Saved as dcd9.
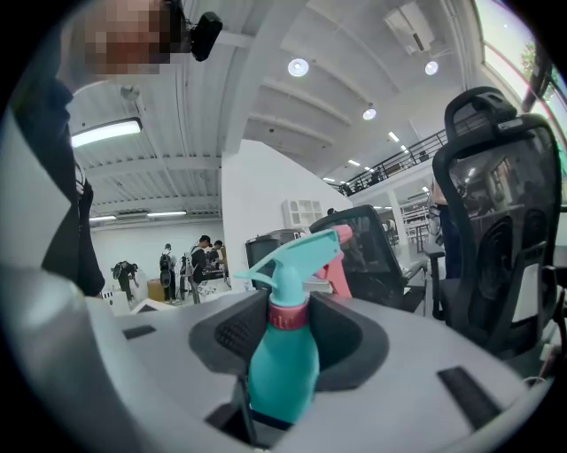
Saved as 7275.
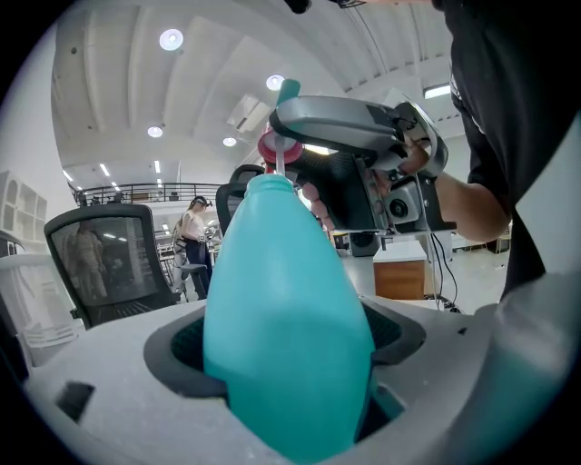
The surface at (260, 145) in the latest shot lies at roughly 10.2 centimeters from the camera.
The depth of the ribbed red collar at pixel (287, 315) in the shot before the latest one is 9.4 centimeters.
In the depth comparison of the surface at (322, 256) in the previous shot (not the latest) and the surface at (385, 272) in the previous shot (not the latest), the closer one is the surface at (322, 256) in the previous shot (not the latest).
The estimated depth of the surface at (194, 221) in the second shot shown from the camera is 145.8 centimeters.
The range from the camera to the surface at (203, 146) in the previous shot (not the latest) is 185.8 centimeters.
